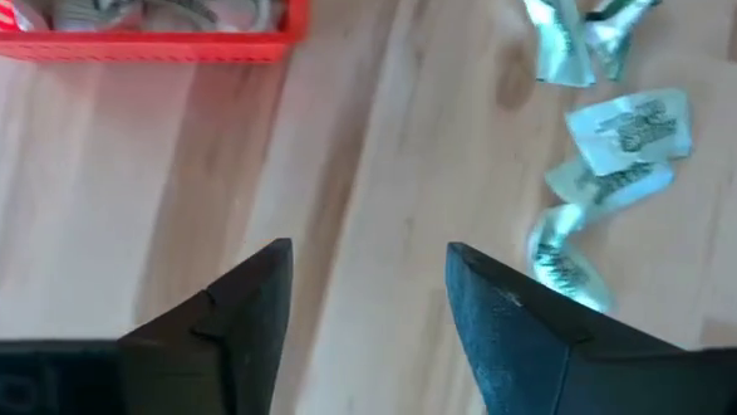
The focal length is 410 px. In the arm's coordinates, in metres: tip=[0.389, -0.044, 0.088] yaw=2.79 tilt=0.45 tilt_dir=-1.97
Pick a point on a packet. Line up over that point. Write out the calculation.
Packet: pixel (632, 130)
Spot straight below the gripper: (355, 251)
Error right in the picture: about 0.134 m
Error up in the picture: about 0.058 m
Picture right, in the arm's axes = (cos(yaw), sin(yaw)) = (cos(2.79), sin(2.79)) = (-0.939, 0.344)
Picture up, in the arm's axes = (-sin(yaw), cos(yaw)) = (-0.344, -0.939)
Move = error right * picture right + error up * picture up = 0.134 * (-0.939, 0.344) + 0.058 * (-0.344, -0.939) = (-0.146, -0.008) m
Goal = tip + move = (0.389, -0.044) + (-0.146, -0.008) = (0.243, -0.052) m
Length of the move = sqrt((-0.146)^2 + (-0.008)^2) = 0.146 m
Lined up before moving (within 0.02 m)? 0.146 >= 0.02, so no
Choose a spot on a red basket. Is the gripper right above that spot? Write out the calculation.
Red basket: pixel (258, 45)
Spot straight below the gripper: (355, 251)
Error right in the picture: about -0.041 m
Error up in the picture: about 0.084 m
Picture right, in the arm's axes = (cos(yaw), sin(yaw)) = (cos(2.79), sin(2.79)) = (-0.939, 0.344)
Picture up, in the arm's axes = (-sin(yaw), cos(yaw)) = (-0.344, -0.939)
Move = error right * picture right + error up * picture up = -0.041 * (-0.939, 0.344) + 0.084 * (-0.344, -0.939) = (0.010, -0.093) m
Goal = tip + move = (0.389, -0.044) + (0.010, -0.093) = (0.399, -0.137) m
Length of the move = sqrt(0.010^2 + (-0.093)^2) = 0.094 m
Lined up (within 0.02 m)? 0.094 >= 0.02, so no
